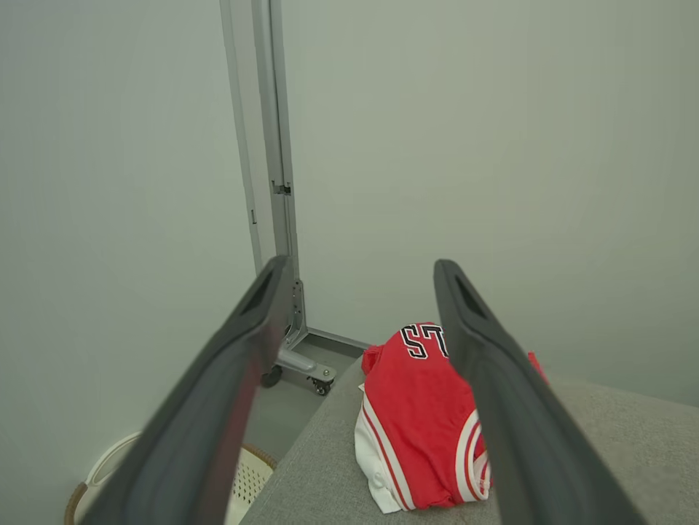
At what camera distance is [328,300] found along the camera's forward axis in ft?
2.549

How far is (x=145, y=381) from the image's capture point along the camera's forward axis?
0.600 m

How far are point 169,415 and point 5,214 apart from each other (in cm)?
50.2

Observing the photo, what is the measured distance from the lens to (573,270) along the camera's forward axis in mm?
607

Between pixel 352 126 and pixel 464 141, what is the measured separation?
18.7 centimetres

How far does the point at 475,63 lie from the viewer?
0.514 m

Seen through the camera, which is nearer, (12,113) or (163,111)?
(12,113)

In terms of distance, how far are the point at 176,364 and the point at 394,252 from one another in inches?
17.71

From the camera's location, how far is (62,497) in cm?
50.1

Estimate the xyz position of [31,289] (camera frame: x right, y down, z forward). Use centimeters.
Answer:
(-39.4, 3.4, 43.1)

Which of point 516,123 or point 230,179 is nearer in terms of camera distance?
point 516,123

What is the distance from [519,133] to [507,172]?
62 mm

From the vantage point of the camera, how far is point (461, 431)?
1.067ft

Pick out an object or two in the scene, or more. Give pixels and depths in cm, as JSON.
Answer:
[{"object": "wall", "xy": [505, 146], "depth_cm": 55.2}]

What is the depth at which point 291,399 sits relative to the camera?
0.760m

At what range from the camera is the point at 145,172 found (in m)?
0.531

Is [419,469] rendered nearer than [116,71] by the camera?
Yes

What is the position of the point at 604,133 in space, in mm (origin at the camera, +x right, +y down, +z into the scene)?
(378, -190, 509)
